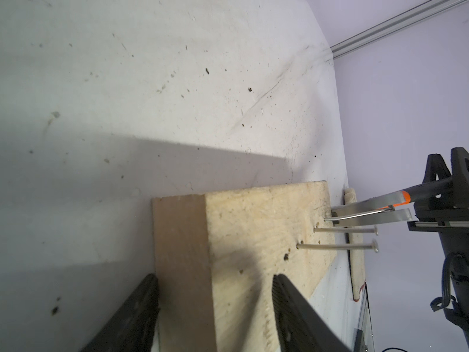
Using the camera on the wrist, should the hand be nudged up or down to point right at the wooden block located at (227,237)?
Up
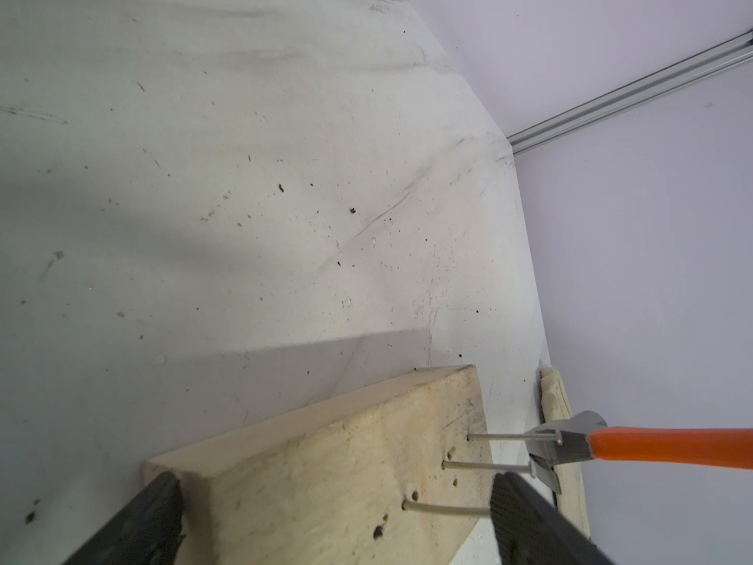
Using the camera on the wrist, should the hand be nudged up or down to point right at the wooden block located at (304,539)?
Down
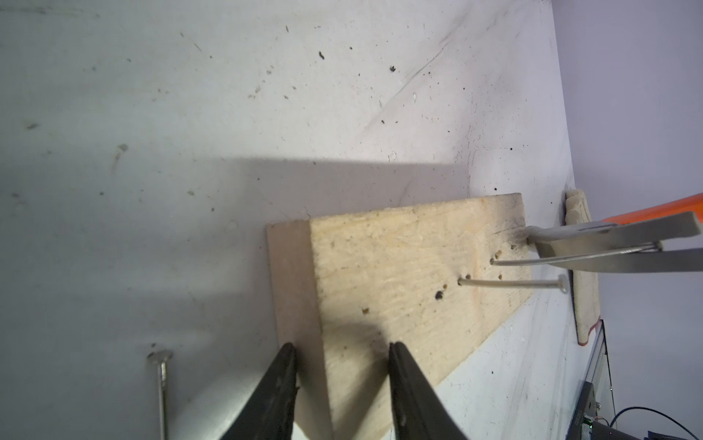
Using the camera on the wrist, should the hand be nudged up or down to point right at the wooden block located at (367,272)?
Up
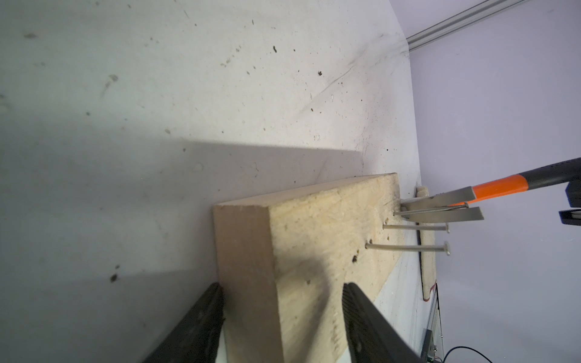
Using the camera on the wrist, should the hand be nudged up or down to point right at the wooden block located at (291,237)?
Up
